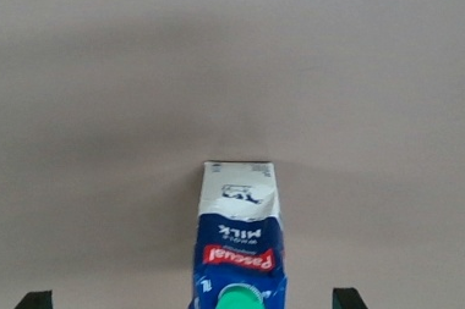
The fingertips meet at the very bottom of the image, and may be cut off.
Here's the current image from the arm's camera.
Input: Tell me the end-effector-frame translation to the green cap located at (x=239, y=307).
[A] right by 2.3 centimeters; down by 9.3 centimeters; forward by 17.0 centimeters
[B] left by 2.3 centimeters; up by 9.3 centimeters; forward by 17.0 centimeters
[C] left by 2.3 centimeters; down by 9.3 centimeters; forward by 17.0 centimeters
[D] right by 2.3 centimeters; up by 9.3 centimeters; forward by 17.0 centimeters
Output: A
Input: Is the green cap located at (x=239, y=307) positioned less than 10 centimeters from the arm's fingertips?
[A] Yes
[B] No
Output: B
